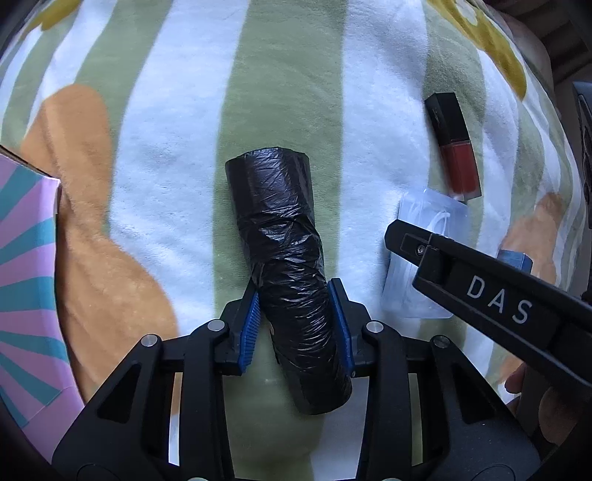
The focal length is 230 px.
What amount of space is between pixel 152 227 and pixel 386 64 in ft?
0.621

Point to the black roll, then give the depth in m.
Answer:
[285, 255], 0.101 m

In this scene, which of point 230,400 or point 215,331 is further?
point 230,400

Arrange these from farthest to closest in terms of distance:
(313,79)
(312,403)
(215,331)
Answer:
(313,79), (312,403), (215,331)

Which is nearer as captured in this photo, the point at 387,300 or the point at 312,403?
the point at 312,403

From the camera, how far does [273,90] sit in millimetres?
119

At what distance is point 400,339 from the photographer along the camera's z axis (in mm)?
68

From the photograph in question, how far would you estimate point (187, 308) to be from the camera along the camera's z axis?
11.0 centimetres

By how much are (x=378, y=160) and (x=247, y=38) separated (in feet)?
0.397

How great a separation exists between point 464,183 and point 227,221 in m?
0.164

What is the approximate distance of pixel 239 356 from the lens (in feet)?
0.222

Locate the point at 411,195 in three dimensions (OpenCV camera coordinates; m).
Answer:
(0.077, -0.021, 0.137)

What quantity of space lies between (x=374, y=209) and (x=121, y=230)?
0.153 metres

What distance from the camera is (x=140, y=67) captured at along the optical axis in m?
0.099

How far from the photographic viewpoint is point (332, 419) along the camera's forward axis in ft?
0.395

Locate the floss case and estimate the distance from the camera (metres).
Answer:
(407, 281), 0.126 metres

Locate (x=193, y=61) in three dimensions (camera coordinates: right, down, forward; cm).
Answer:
(-6.6, -10.6, 10.7)

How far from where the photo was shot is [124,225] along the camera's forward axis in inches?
4.10

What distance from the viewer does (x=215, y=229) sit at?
0.384 ft
